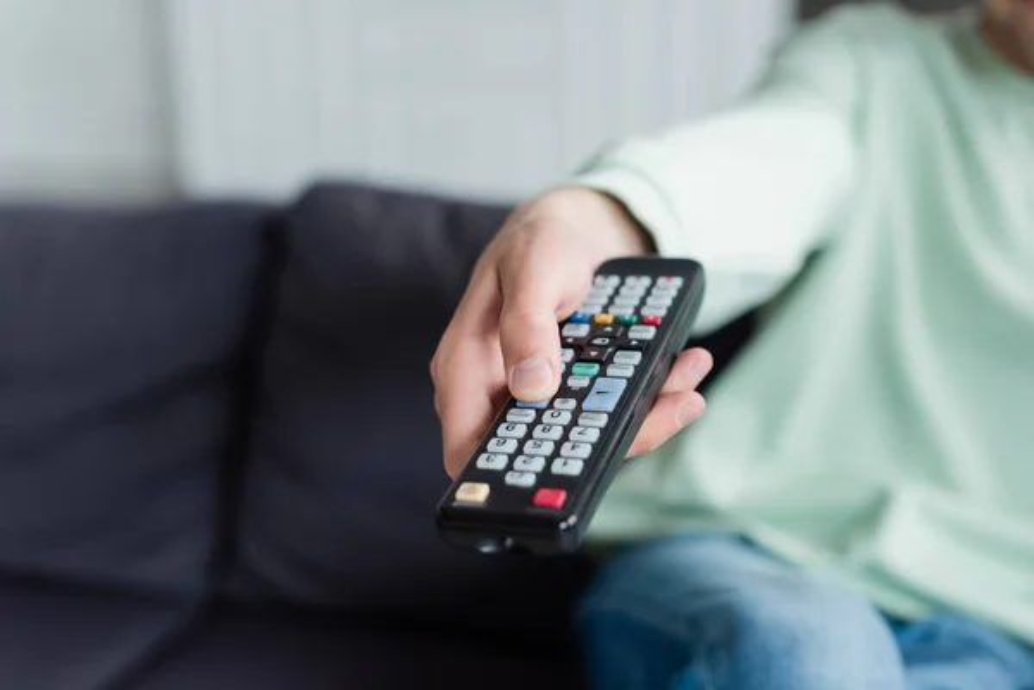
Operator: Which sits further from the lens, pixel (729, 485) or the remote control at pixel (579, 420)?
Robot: pixel (729, 485)
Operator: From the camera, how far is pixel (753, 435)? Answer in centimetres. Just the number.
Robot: 98.8
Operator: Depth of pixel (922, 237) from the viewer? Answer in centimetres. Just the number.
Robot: 101.4
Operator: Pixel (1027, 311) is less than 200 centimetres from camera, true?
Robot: yes
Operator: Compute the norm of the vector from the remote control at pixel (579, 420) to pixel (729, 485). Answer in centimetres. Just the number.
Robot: 23.5
